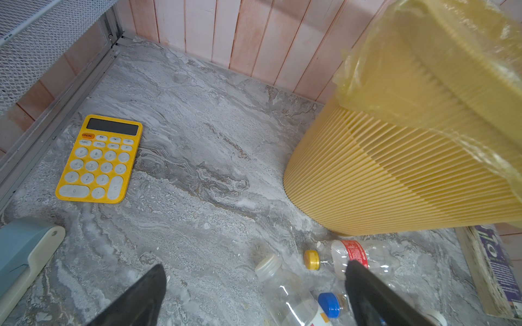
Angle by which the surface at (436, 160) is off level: 84°
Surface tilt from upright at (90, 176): 87°
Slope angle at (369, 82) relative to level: 85°
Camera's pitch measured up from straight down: 34°
